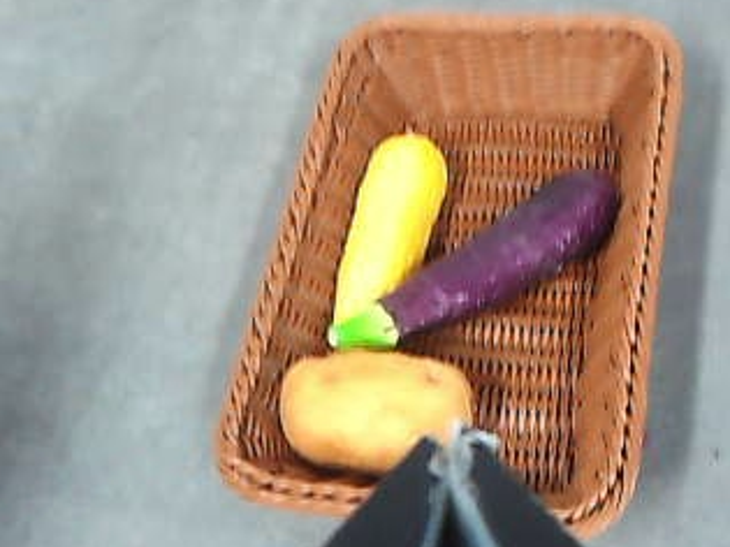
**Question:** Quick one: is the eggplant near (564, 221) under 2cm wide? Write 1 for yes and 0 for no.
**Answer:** 0

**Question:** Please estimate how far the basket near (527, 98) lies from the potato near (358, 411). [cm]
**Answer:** Estimated: 22.7cm.

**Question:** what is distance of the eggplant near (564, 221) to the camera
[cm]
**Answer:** 52.8cm.

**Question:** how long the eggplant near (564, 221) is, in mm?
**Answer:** Roughly 153mm at its longest.

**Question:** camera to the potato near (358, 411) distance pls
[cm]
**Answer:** Estimated at 47.4cm.

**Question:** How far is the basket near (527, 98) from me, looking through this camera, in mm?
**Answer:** Roughly 607mm from the viewpoint.

